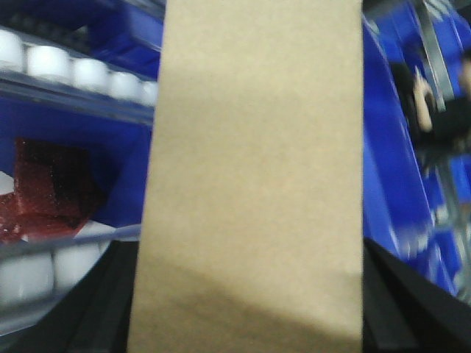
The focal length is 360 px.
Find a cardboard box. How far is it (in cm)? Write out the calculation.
Pixel: (254, 168)
Endpoints: (149, 176), (362, 176)
Size in the image = 362 − 149 = 213 px
Actual size ≈ 5.2 cm
Depth = focal length × actual size / size in the image = 360 × 5.2 / 213 = 8.8 cm
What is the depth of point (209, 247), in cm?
8.6
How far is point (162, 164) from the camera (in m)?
0.09
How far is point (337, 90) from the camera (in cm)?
9.2
